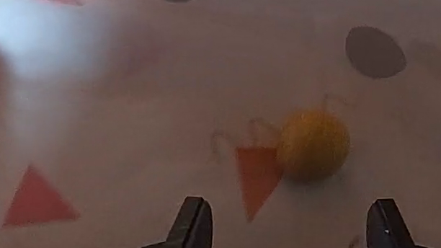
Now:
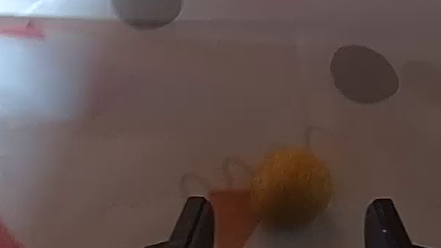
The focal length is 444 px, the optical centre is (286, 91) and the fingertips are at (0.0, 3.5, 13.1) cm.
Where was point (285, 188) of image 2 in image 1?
[309, 143]
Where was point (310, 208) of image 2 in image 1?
[330, 164]
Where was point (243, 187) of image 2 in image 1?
[268, 144]
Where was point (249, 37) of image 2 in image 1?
[272, 14]
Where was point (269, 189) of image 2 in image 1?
[294, 145]
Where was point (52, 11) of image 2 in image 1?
out of view
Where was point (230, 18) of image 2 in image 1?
out of view
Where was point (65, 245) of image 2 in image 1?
[101, 194]
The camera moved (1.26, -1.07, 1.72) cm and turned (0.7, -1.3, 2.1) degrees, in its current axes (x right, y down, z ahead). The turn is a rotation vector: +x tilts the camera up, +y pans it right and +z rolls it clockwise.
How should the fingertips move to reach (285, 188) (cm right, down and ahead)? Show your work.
In image 1: (309, 143)
Lens distortion: small
Without the rotation = (309, 143) rotated by (-0.7, 1.3, -2.1) degrees = (321, 148)
Shift in y = 148 - 188 = -40 px
Pixels from centre = 148 - 91 = 57 px
Depth = (focal length * move down - pixels from centre * move ahead) / shift = (444 * (-1.07) - 57 * 1.72) / (-40) = (-475.08 - 98.04) / (-40) = -573.12 / (-40) = 14.3 cm
Right of the camera = (x - centre x) * depth / focal length = (285 - 286) * 14.3 / 444 = 0.0 cm
Down from the camera = (y - centre y) * depth / focal length = (188 - 91) * 14.3 / 444 = 3.1 cm
From the fingertips = (right, down, depth) - fingertips = (0.0, 3.1, 14.3) - (0.0, 3.5, 13.1) = (0.0, -0.4, 1.2) cm
Between the fingers? maybe
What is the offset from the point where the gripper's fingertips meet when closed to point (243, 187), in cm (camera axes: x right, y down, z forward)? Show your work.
In image 1: (268, 144)
Lens distortion: small
Without the rotation = (268, 144) rotated by (-0.7, 1.3, -2.1) degrees = (280, 150)
Shift in x = 280 - 243 = 37 px
Pixels from centre = 280 - 286 = -6 px
Depth = (focal length * move right - pixels from centre * move ahead) / shift = (444 * 1.26 - (-6) * 1.72) / 37 = (559.44 - (-10.32)) / 37 = 569.76 / 37 = 15.4 cm
Right of the camera = (x - centre x) * depth / focal length = (243 - 286) * 15.4 / 444 = -1.5 cm
Down from the camera = (y - centre y) * depth / focal length = (187 - 91) * 15.4 / 444 = 3.3 cm
From the fingertips = (right, down, depth) - fingertips = (-1.5, 3.3, 15.4) - (0.0, 3.5, 13.1) = (-1.5, -0.2, 2.3) cm
Between the fingers? no
